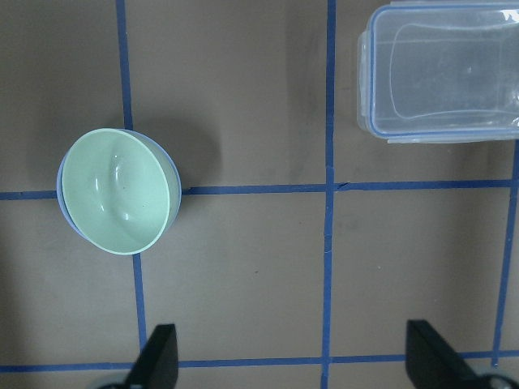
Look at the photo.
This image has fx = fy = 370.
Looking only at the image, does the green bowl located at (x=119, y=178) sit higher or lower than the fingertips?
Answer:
Higher
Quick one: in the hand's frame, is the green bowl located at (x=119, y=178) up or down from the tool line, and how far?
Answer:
5.0 centimetres up
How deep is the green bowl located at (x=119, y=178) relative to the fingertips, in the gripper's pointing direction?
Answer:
30.2 centimetres
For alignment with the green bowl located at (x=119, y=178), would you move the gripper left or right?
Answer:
Left
